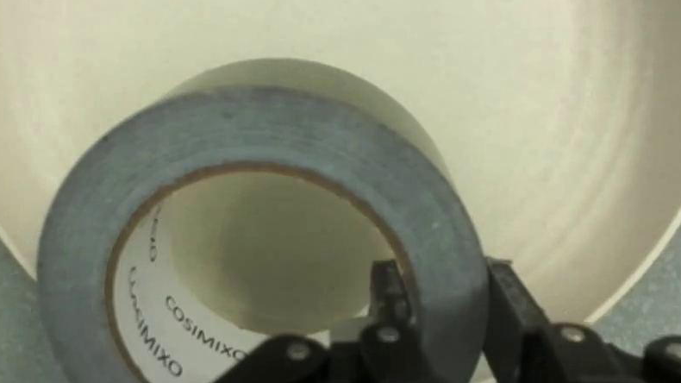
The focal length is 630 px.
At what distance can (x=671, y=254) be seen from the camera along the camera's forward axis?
0.24 metres

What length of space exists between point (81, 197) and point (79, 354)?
0.141 feet

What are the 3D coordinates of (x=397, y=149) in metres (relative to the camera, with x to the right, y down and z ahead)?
(0.013, -0.009, 0.144)

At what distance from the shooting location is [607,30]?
0.21 m

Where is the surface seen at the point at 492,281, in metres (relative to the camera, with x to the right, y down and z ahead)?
(0.038, 0.022, 0.157)

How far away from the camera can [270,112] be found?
141mm

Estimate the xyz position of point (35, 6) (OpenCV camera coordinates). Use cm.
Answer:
(-10.8, -6.5, 22.4)

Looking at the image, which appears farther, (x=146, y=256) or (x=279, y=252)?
(x=279, y=252)

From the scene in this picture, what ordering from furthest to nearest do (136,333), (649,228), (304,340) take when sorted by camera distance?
1. (649,228)
2. (136,333)
3. (304,340)

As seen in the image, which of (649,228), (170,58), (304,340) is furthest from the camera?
(170,58)

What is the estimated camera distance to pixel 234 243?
0.714 ft

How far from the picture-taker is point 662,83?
20.6 centimetres

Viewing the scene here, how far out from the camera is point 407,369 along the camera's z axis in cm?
11.1

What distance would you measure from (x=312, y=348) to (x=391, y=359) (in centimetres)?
1.5

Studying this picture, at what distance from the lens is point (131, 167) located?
14.6cm

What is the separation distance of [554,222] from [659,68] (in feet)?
0.20

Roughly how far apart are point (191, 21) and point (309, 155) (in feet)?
0.35

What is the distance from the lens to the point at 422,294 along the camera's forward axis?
0.15 metres

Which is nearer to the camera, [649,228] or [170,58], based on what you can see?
[649,228]

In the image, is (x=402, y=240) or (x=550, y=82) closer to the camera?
(x=402, y=240)

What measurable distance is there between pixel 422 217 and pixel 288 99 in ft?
0.14

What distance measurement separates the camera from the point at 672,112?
0.20 metres

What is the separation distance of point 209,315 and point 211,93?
0.319ft
